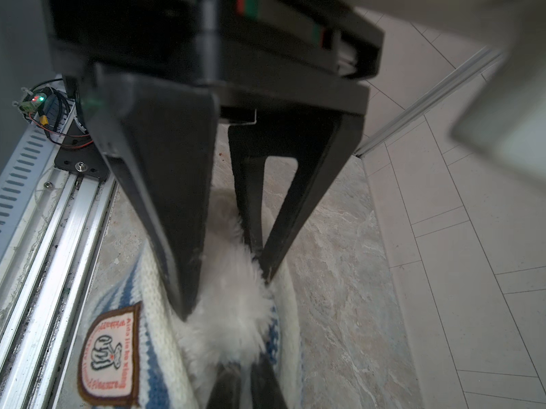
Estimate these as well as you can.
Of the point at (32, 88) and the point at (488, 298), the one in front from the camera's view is the point at (32, 88).
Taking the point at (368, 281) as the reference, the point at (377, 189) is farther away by 210 mm.
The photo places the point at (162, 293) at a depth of 83 mm.
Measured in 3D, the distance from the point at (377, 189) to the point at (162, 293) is 845 mm.
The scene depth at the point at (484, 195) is 612 mm.
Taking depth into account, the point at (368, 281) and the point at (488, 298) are 224 mm apart.
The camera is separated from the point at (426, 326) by 618 mm.
